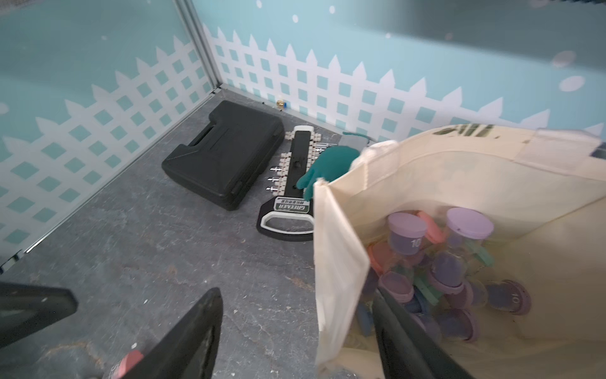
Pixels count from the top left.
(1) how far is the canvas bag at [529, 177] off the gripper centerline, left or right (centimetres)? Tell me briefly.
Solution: About 22.0 cm right.
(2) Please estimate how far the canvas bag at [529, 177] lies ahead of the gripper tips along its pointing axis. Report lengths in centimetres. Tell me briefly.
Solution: Approximately 12.4 cm.
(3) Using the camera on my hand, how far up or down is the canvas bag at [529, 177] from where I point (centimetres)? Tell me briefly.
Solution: 0.3 cm up relative to the gripper axis.
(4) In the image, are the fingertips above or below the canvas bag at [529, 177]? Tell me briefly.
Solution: The fingertips appear below the canvas bag at [529, 177] in the image.
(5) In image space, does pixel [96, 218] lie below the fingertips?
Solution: No.
